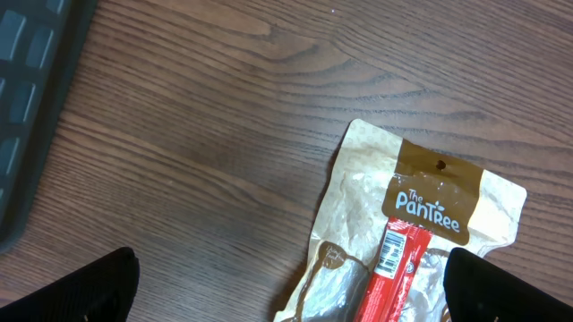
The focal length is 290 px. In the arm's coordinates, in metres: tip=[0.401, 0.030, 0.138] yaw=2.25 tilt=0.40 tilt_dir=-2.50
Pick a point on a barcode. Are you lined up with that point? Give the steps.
Barcode: pixel (395, 240)
Where the gripper would land: (282, 192)
Error right in the picture ≈ 0.081 m
Error up in the picture ≈ -0.029 m
Picture right, in the arm's axes = (cos(yaw), sin(yaw)) = (cos(2.25), sin(2.25)) = (-0.628, 0.778)
Picture up, in the arm's axes = (-sin(yaw), cos(yaw)) = (-0.778, -0.628)
Move = error right * picture right + error up * picture up = 0.081 * (-0.628, 0.778) + (-0.029) * (-0.778, -0.628) = (-0.028, 0.081) m
Target = tip + move = (0.401, 0.030) + (-0.028, 0.081) = (0.373, 0.111) m
Length of the move = sqrt((-0.028)^2 + 0.081^2) = 0.086 m
Lined up (within 0.02 m)? 0.086 >= 0.02, so no
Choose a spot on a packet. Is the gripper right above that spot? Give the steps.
Packet: pixel (413, 184)
Where the gripper would land: (282, 192)
Error right in the picture ≈ 0.098 m
Error up in the picture ≈ 0.010 m
Picture right, in the arm's axes = (cos(yaw), sin(yaw)) = (cos(2.25), sin(2.25)) = (-0.628, 0.778)
Picture up, in the arm's axes = (-sin(yaw), cos(yaw)) = (-0.778, -0.628)
Move = error right * picture right + error up * picture up = 0.098 * (-0.628, 0.778) + 0.010 * (-0.778, -0.628) = (-0.069, 0.070) m
Target = tip + move = (0.401, 0.030) + (-0.069, 0.070) = (0.332, 0.100) m
Length of the move = sqrt((-0.069)^2 + 0.070^2) = 0.098 m
Lined up (within 0.02 m)? 0.098 >= 0.02, so no
